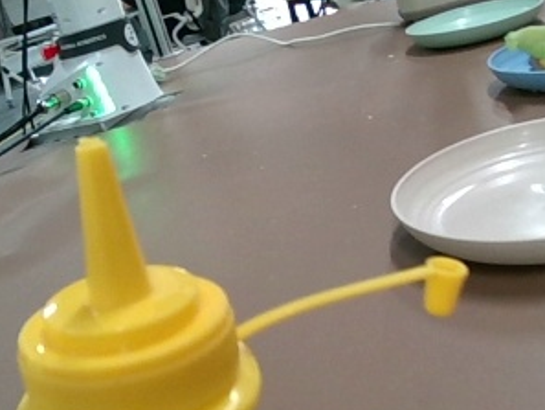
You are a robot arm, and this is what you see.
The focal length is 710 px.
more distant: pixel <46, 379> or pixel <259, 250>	Pixel <259, 250>.
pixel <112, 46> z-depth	116 cm.
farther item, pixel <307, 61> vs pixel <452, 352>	Pixel <307, 61>.
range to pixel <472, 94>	73 cm.
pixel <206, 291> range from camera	13 cm.
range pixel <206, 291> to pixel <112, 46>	109 cm.
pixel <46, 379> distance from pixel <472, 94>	68 cm.
